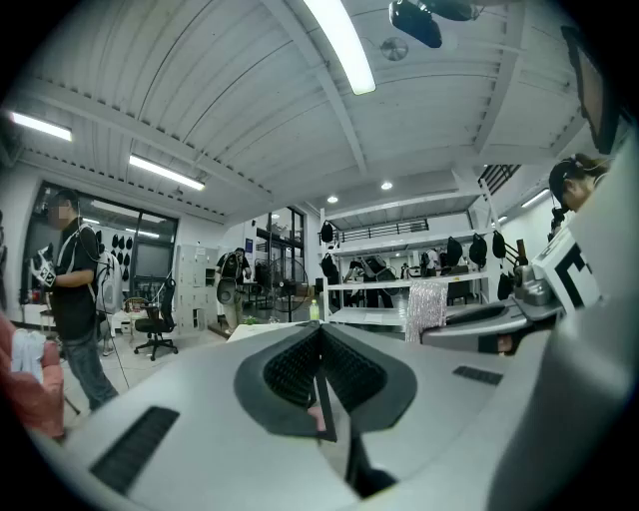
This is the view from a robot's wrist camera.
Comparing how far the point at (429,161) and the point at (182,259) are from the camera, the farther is the point at (182,259).
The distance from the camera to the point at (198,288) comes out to 9 feet.
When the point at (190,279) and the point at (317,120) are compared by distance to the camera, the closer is the point at (317,120).
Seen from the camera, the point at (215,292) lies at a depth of 10 feet.
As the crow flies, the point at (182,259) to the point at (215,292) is 4 feet.
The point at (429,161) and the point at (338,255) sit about 7 feet from each other.
